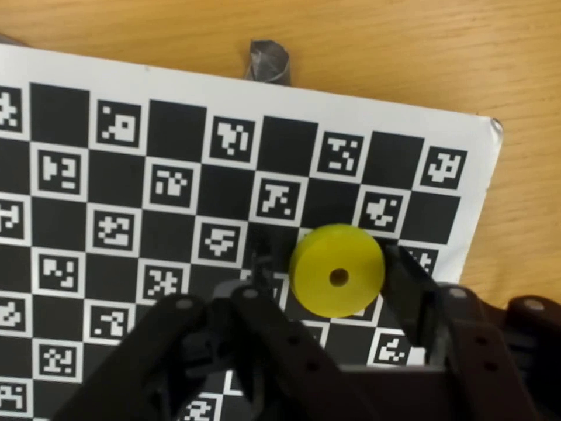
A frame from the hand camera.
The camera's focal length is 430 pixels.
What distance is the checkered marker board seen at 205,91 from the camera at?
147 mm from the camera.
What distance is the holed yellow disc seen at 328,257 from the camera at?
161 mm from the camera.
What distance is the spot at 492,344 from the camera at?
98 mm from the camera.
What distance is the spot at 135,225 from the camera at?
159 mm from the camera.
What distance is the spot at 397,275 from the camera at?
156 mm from the camera.
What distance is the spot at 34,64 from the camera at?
138 mm from the camera.
